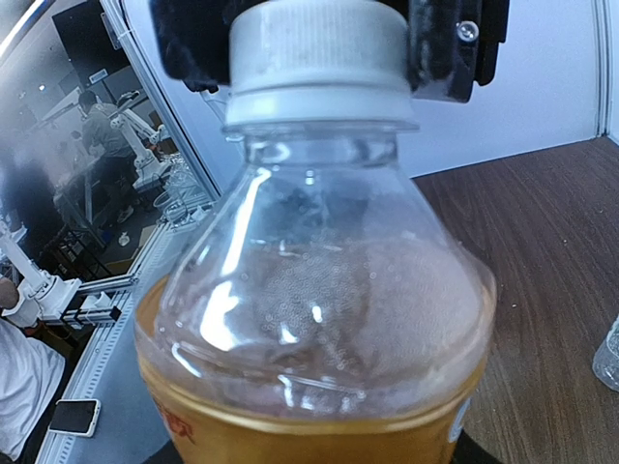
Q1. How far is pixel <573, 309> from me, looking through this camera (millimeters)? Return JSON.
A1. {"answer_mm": 327}

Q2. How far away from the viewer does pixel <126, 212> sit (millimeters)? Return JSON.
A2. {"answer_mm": 3408}

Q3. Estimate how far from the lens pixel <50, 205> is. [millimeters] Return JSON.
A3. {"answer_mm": 2340}

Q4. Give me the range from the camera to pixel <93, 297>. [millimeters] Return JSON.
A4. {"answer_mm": 789}

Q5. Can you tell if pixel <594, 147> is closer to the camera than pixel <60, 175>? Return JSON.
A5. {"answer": true}

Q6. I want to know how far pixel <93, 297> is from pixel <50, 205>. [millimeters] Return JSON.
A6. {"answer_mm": 2400}

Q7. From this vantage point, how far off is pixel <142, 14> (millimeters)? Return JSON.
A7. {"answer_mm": 536}

